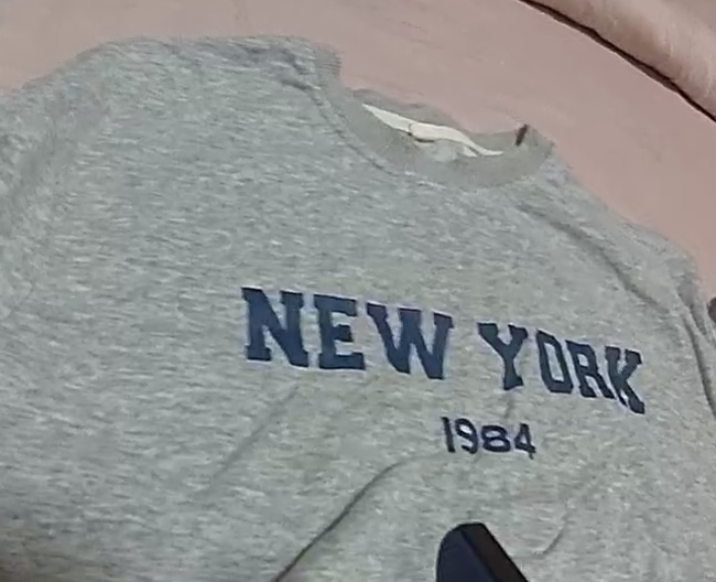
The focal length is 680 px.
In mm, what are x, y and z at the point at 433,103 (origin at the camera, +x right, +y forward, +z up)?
(51, 419, 118)

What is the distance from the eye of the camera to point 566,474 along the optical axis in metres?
0.284

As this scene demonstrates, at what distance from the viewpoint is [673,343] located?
0.367 metres

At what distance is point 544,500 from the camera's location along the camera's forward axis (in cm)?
27.0

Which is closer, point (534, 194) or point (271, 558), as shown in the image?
point (271, 558)

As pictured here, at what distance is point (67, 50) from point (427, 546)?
289mm

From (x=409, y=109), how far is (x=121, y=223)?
0.623 ft

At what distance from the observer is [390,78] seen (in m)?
0.414

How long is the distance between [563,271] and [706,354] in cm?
10.9

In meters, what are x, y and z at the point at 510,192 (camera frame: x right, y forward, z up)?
(0.088, 0.378, 0.056)

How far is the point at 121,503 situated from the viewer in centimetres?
19.2

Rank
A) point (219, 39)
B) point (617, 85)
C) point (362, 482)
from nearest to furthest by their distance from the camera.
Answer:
point (362, 482), point (219, 39), point (617, 85)

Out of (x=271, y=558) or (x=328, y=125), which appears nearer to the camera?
(x=271, y=558)

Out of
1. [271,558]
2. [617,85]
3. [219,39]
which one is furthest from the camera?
[617,85]

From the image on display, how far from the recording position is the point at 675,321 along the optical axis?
0.374 meters

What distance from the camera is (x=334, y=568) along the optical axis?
0.698ft

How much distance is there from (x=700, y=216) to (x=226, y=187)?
416 mm

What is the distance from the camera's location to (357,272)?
0.969 feet

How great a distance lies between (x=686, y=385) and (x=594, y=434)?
0.311 ft

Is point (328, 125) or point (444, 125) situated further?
point (444, 125)

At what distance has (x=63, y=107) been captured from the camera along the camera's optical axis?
0.862 ft

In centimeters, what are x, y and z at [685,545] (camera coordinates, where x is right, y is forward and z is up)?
(17.2, 29.6, -11.9)

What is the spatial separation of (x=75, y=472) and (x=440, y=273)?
191 millimetres
